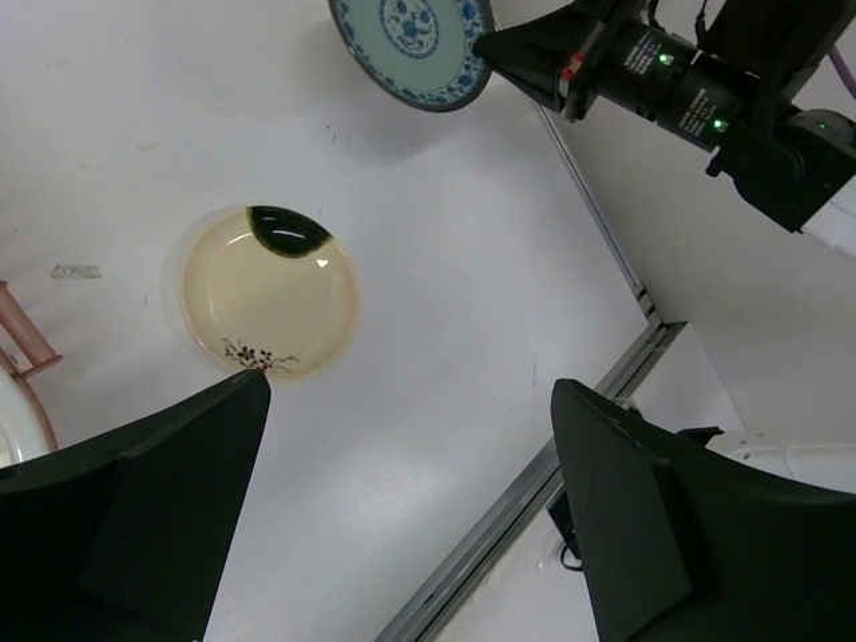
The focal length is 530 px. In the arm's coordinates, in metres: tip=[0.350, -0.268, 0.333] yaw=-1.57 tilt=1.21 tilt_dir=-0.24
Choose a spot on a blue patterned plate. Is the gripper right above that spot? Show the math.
Blue patterned plate: pixel (411, 46)
Spot straight below the gripper: (205, 431)
Gap right in the picture ≈ 0.091 m
Gap up in the picture ≈ 0.287 m
Picture right, in the arm's axes = (cos(yaw), sin(yaw)) = (cos(-1.57), sin(-1.57)) = (0.001, -1.000)
Picture up, in the arm's axes = (-sin(yaw), cos(yaw)) = (1.000, 0.001)
Move = gap right · picture right + gap up · picture up = 0.091 · (0.001, -1.000) + 0.287 · (1.000, 0.001) = (0.287, -0.091) m
Goal = tip + move = (0.350, -0.268) + (0.287, -0.091) = (0.637, -0.359) m
Length of the move = √(0.287² + (-0.091)²) = 0.301 m
Lined up (within 0.02 m)? 0.301 ≥ 0.02, so no
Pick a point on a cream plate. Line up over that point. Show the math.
Cream plate: pixel (269, 281)
Spot straight below the gripper: (205, 431)
Gap right in the picture ≈ 0.038 m
Gap up in the picture ≈ 0.128 m
Picture right, in the arm's axes = (cos(yaw), sin(yaw)) = (cos(-1.57), sin(-1.57)) = (0.001, -1.000)
Picture up, in the arm's axes = (-sin(yaw), cos(yaw)) = (1.000, 0.001)
Move = gap right · picture right + gap up · picture up = 0.038 · (0.001, -1.000) + 0.128 · (1.000, 0.001) = (0.128, -0.038) m
Goal = tip + move = (0.350, -0.268) + (0.128, -0.038) = (0.478, -0.306) m
Length of the move = √(0.128² + (-0.038)²) = 0.134 m
Lined up before moving (within 0.02 m)? 0.134 ≥ 0.02, so no
